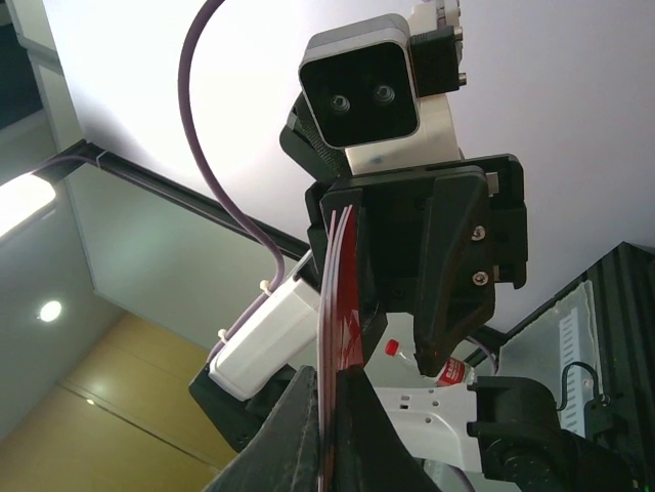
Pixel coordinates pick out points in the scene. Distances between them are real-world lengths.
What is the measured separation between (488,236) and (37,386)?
12.161 ft

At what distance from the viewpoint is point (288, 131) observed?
10.50 inches

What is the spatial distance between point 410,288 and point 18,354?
3.23 meters

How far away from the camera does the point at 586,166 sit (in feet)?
1.57

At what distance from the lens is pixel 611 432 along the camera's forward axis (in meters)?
0.40

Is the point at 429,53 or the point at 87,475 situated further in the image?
the point at 87,475

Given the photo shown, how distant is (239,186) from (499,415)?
55.2 centimetres

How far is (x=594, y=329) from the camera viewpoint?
0.50 meters

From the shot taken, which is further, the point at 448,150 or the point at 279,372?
the point at 279,372

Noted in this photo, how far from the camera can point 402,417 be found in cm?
37.4

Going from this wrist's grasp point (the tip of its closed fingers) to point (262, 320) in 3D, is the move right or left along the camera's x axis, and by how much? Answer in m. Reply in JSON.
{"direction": "left", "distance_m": 0.058}

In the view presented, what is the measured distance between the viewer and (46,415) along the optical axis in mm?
3258

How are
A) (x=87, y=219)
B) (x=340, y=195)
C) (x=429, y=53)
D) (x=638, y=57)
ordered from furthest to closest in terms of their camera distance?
1. (x=87, y=219)
2. (x=638, y=57)
3. (x=340, y=195)
4. (x=429, y=53)

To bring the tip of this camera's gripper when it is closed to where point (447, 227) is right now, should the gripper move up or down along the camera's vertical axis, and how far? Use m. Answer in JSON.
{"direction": "up", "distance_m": 0.039}

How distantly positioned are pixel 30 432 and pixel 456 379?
12.480 feet

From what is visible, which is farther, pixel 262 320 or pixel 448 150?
pixel 262 320

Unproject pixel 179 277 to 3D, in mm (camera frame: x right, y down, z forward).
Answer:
(-449, 101, 1219)

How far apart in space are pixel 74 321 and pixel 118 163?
8.720ft

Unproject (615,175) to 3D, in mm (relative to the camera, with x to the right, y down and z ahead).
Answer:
(346, -82, 475)

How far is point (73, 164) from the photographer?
2.639ft

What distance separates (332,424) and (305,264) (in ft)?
0.78

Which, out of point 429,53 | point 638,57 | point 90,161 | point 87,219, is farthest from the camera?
point 87,219

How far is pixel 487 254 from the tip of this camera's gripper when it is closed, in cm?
10.1

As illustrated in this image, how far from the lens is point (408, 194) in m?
0.17

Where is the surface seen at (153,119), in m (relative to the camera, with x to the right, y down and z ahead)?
(-0.308, -0.220, 0.704)

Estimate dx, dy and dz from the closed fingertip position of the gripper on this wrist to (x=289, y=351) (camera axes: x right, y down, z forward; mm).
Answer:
(-36, 64, 265)

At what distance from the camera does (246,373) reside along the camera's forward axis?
1.279ft
